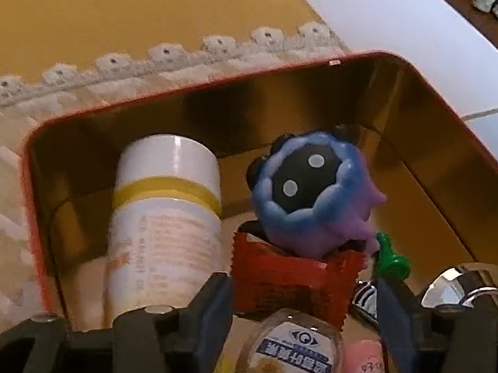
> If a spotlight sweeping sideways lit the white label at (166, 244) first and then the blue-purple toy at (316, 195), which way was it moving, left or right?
right
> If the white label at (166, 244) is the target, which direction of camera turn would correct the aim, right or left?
left
